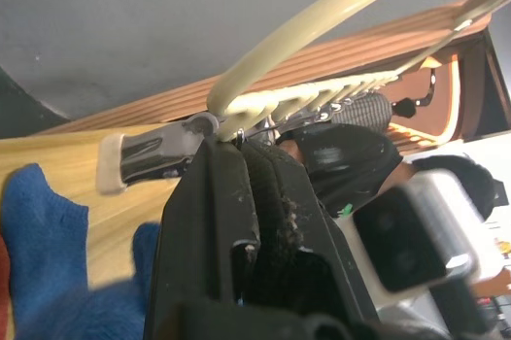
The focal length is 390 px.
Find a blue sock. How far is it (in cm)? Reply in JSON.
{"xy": [44, 227], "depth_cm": 27.7}
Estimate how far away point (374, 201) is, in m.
0.169
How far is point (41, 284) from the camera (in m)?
0.262
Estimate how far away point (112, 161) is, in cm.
12.3
